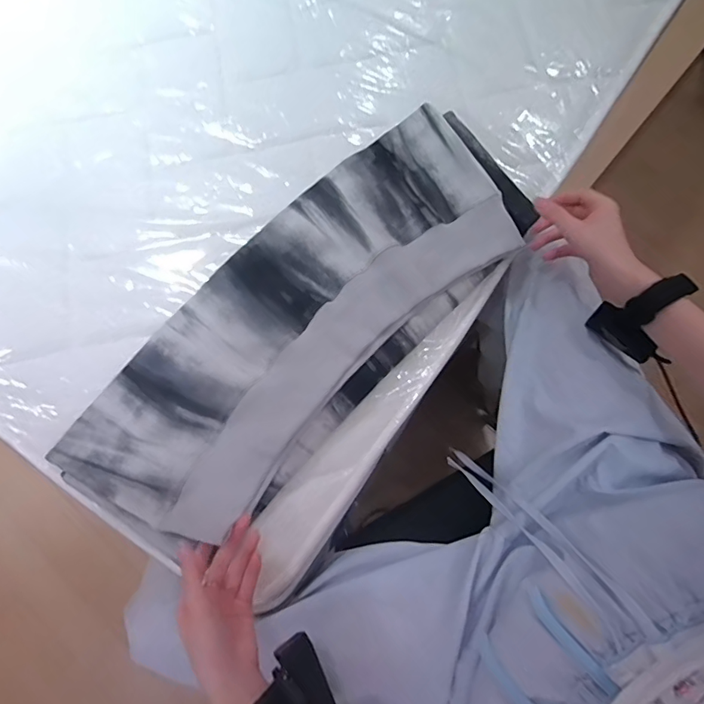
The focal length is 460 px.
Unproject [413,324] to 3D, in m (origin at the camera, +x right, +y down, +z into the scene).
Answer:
(0.069, -0.030, 0.517)

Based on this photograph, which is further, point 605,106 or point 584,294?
point 605,106

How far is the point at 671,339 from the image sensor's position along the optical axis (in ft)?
1.404

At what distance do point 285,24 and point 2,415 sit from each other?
62.8 cm

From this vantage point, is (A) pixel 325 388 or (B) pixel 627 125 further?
(B) pixel 627 125

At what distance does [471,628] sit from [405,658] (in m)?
0.070

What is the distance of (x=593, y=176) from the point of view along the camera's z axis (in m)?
1.237

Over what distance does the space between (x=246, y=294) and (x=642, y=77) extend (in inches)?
48.64

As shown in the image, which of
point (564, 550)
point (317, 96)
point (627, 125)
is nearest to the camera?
point (564, 550)

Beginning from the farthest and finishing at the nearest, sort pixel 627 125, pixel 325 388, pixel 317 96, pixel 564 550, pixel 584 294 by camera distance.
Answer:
1. pixel 627 125
2. pixel 317 96
3. pixel 584 294
4. pixel 325 388
5. pixel 564 550

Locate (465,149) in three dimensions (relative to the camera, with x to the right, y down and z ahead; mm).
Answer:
(138, -247, 562)

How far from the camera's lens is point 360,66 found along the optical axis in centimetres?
63.1

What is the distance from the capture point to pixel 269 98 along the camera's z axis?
62.1cm

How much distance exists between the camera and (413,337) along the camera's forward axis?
1.699 ft

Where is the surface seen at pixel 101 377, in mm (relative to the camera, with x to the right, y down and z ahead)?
(-288, 29, 532)

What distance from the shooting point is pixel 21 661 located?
0.893 m

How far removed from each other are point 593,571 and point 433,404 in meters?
0.618

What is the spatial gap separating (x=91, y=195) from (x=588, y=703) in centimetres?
72.5

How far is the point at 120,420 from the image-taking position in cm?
49.6

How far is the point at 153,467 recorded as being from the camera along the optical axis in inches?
19.03

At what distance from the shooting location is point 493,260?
1.751ft

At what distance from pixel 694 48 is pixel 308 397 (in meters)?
1.354
